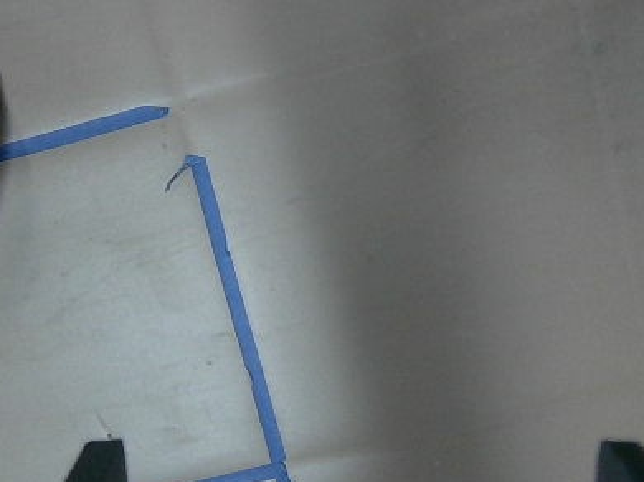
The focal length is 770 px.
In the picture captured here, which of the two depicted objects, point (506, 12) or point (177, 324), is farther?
point (177, 324)

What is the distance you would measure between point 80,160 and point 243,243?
4.24 inches

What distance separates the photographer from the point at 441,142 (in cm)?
44.5

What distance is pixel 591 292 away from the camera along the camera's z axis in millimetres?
465

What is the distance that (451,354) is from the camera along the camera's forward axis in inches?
18.44

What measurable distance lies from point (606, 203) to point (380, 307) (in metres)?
0.14

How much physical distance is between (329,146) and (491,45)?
0.11 m

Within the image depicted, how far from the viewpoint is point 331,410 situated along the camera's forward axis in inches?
18.62

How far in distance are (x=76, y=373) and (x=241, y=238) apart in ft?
0.44

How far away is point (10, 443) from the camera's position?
478 millimetres

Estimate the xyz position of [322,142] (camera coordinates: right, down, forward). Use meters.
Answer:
(0.000, -0.057, 0.445)

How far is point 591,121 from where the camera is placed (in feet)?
1.46

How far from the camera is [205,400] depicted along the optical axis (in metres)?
0.47

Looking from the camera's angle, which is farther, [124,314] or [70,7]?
[124,314]

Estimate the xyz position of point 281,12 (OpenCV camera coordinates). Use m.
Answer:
(-0.023, -0.129, 0.431)

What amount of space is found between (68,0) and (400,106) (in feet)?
0.65

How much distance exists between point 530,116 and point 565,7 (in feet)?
0.21

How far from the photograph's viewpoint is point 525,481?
483 mm

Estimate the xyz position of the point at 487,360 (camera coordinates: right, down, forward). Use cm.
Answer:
(9.9, 7.2, 47.0)

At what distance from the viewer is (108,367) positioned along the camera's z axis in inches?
18.47
